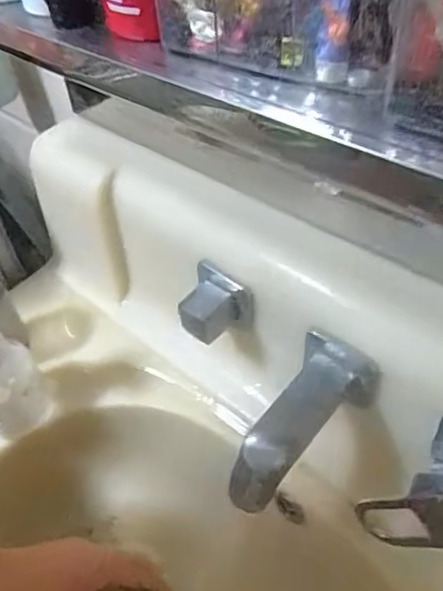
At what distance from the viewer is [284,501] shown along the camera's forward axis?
49.6cm

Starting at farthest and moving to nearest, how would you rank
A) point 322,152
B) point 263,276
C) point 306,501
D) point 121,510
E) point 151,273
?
point 121,510
point 151,273
point 306,501
point 263,276
point 322,152

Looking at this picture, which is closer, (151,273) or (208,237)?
(208,237)

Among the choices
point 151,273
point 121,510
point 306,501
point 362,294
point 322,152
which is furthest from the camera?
point 121,510

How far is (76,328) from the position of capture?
621mm

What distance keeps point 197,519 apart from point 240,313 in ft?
0.903

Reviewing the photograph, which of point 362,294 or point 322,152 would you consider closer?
point 322,152

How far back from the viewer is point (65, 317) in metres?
0.631

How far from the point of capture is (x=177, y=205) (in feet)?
1.587

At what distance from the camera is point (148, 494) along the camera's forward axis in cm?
61.6

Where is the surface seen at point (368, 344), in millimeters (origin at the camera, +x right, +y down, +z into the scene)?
(107, 34, 398)

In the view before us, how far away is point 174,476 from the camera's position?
0.614 m

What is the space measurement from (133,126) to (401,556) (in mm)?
458

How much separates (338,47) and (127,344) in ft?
1.339

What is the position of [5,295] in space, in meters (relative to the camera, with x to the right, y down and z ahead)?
(-0.234, -0.002, 0.579)

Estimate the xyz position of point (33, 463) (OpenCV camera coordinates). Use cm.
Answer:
(-20.9, 18.4, 60.6)

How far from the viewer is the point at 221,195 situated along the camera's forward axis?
1.553ft

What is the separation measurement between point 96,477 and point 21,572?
0.253m

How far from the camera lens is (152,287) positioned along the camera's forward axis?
1.869 ft

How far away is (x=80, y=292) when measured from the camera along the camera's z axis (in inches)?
25.17

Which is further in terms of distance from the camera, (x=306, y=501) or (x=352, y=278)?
(x=306, y=501)

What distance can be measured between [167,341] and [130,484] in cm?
17.3

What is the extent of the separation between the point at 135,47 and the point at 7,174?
0.631 meters
